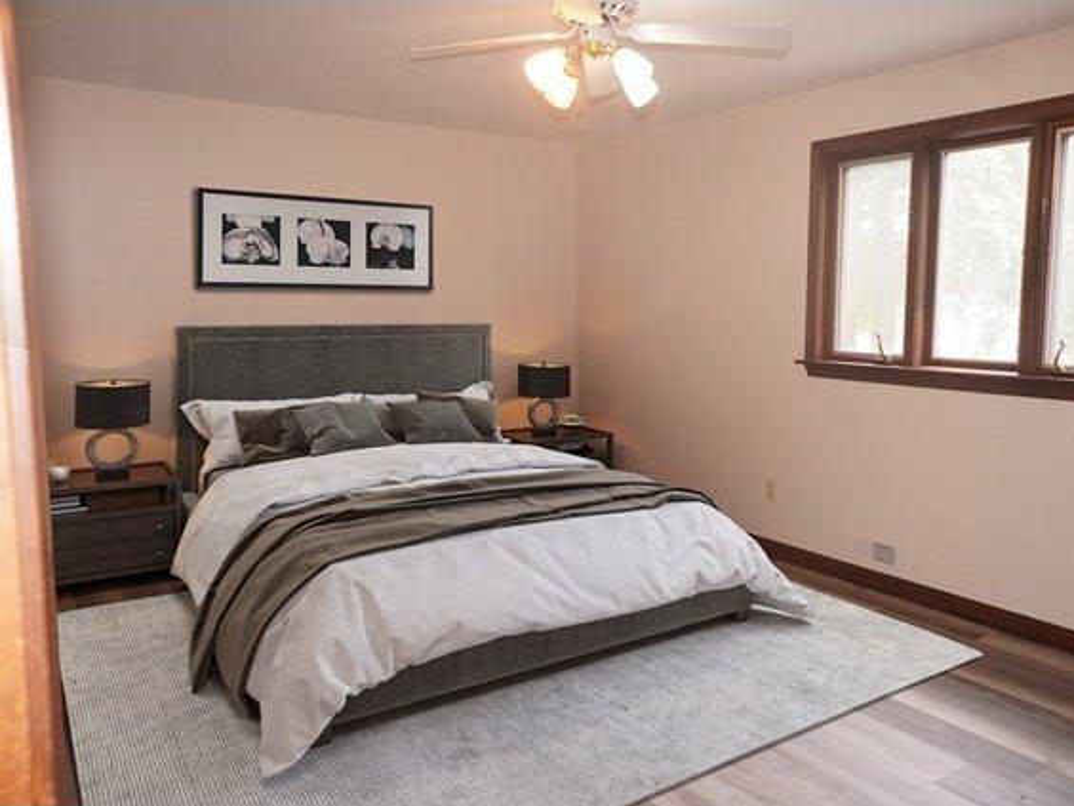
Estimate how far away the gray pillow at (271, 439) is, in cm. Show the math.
Edge pixels: (238, 439), (302, 429)
Physical span ≈ 31.9 cm
Span in pixels = √((302 - 238)² + (439 - 429)²) = 65 px
Focal length ≈ 900 px
Distance = focal length × physical span / span in pixels = 900 × 31.9 / 65 = 441.7 cm
